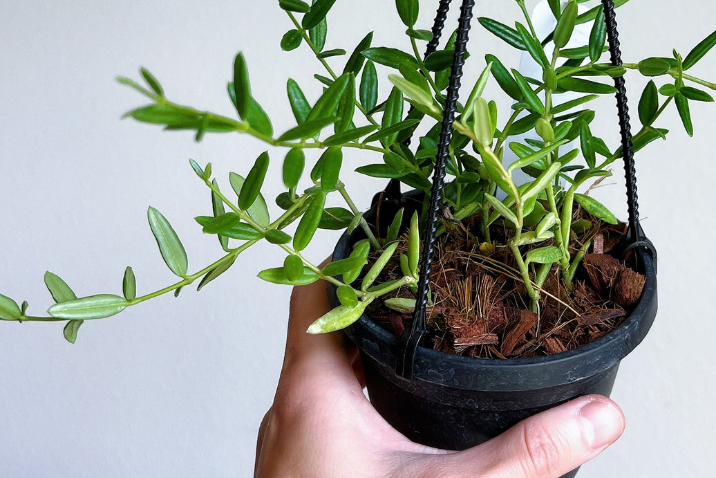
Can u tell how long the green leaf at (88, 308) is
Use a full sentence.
The longest visible dimension of the green leaf at (88, 308) is 29 millimeters.

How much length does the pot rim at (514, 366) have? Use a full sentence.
The maximum extent of the pot rim at (514, 366) is roughly 110 millimeters.

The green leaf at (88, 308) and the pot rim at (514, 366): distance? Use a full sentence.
The estimated distance from the pot rim at (514, 366) to the green leaf at (88, 308) is 158 millimeters.

